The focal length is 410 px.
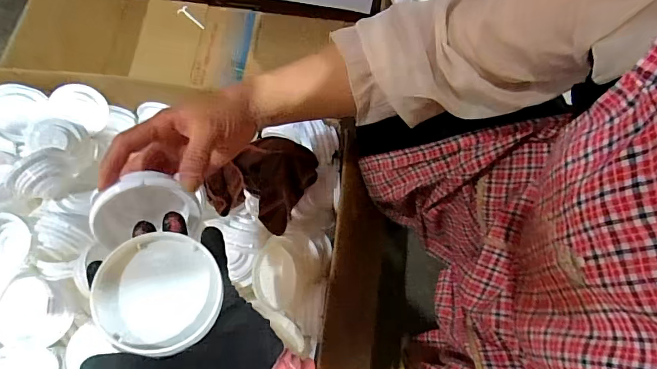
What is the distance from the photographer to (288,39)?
3.531ft

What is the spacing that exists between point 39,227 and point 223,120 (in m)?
0.349

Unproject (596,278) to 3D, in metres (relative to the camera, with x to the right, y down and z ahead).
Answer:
(0.170, 0.060, 0.264)

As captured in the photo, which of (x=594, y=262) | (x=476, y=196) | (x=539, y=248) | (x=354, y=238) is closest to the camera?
(x=594, y=262)

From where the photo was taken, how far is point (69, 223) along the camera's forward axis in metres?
0.541

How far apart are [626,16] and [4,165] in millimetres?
734

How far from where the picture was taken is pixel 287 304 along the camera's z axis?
1.789 feet

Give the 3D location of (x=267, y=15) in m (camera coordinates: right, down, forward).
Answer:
(-0.160, -0.444, 1.090)

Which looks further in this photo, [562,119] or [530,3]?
[562,119]

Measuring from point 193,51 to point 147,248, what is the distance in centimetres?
90.9

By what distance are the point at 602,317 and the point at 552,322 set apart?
0.181 ft

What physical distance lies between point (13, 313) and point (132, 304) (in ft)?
0.995

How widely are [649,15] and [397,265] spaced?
0.687 metres

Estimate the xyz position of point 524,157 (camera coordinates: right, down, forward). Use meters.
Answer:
(0.231, -0.031, 0.488)

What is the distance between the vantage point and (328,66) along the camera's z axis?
40.0cm

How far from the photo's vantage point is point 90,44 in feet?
3.494

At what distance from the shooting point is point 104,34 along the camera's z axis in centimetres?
107.8

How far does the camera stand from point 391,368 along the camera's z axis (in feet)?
2.605

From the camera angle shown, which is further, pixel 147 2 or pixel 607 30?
pixel 147 2

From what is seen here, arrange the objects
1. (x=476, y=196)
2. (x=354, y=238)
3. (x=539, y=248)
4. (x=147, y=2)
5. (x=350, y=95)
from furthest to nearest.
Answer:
(x=147, y=2) → (x=354, y=238) → (x=476, y=196) → (x=350, y=95) → (x=539, y=248)

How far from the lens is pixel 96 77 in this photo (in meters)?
0.623

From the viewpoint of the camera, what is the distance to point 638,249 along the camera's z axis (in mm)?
235

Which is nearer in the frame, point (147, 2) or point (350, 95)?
point (350, 95)
